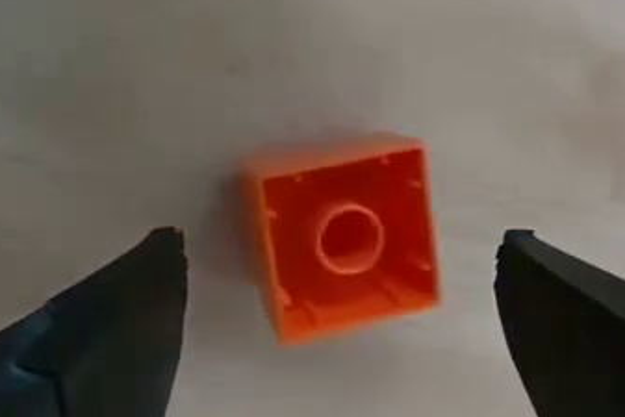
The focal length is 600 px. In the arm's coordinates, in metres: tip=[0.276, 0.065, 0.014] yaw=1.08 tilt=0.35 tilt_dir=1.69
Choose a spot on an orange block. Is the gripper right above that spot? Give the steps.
Orange block: pixel (344, 228)
Where the gripper would land: (341, 252)
Offset right in the picture ≈ 0.002 m
Offset up in the picture ≈ 0.003 m
Picture right, in the arm's axes = (cos(yaw), sin(yaw)) = (cos(1.08), sin(1.08)) = (0.471, 0.882)
Picture up, in the arm's axes = (-sin(yaw), cos(yaw)) = (-0.882, 0.471)
Move = offset right * picture right + offset up * picture up = 0.002 * (0.471, 0.882) + 0.003 * (-0.882, 0.471) = (-0.002, 0.003) m
New position = tip + move = (0.276, 0.065) + (-0.002, 0.003) = (0.274, 0.068) m
Distance to move = sqrt((-0.002)^2 + 0.003^2) = 0.004 m
Lined up (within 0.02 m)? 0.004 < 0.02, so yes
